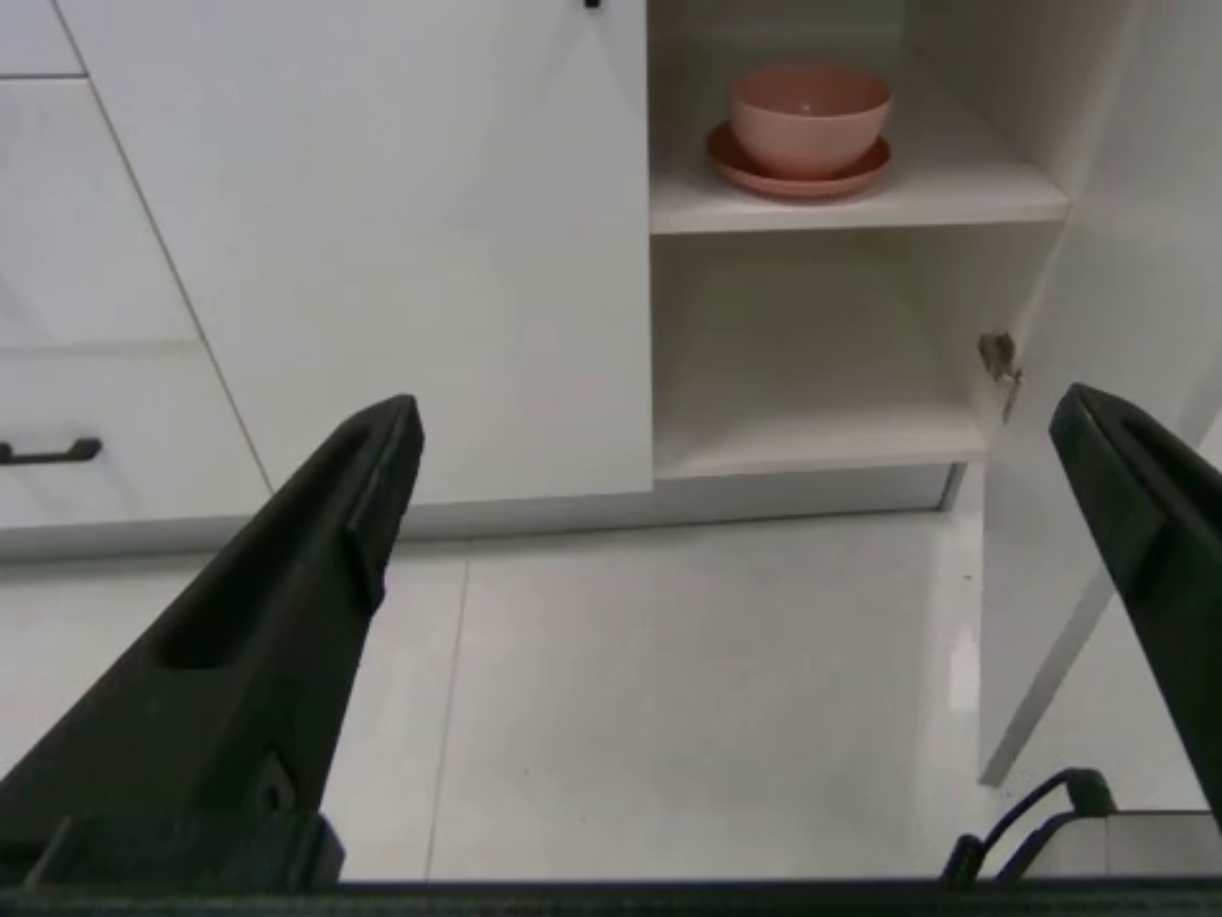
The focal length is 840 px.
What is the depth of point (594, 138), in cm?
64.1
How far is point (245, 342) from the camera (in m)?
0.714
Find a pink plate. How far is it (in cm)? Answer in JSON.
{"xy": [798, 189], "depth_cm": 71.4}
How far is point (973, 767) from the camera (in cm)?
77.5
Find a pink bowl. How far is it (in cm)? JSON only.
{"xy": [793, 138], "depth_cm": 69.1}
